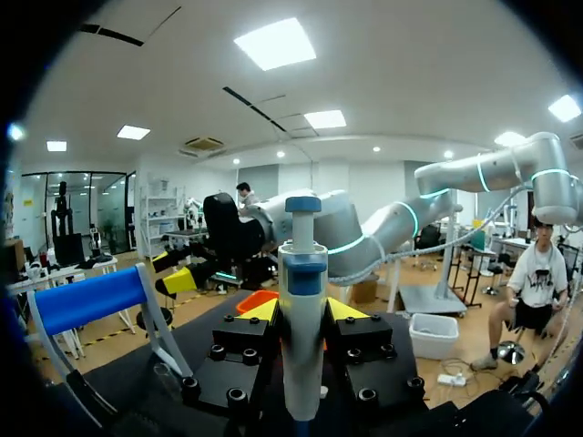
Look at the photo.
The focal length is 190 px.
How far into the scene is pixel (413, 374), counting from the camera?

That's 11.8 in.

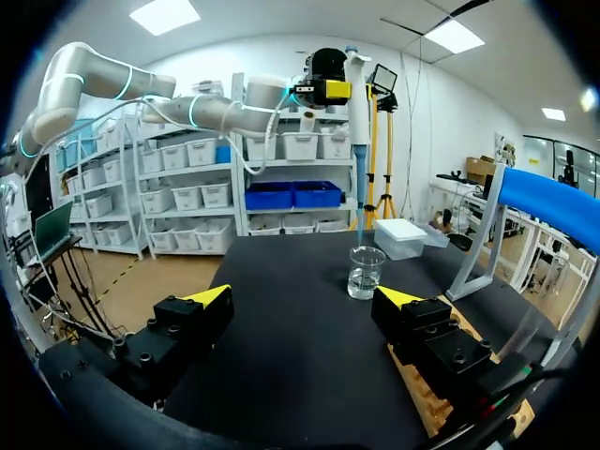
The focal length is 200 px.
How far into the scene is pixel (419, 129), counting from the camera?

That's 84.3 in.

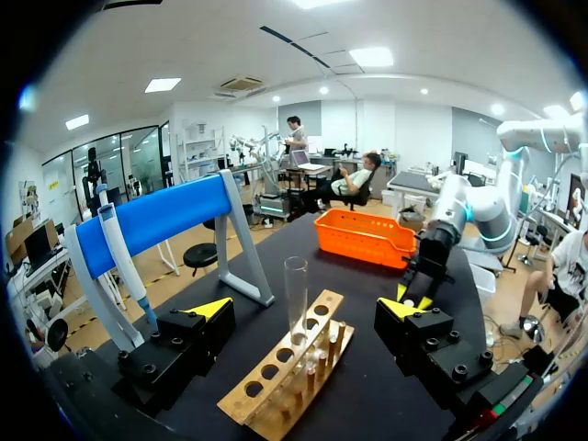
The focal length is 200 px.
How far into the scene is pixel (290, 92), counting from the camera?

That's 157.0 in.

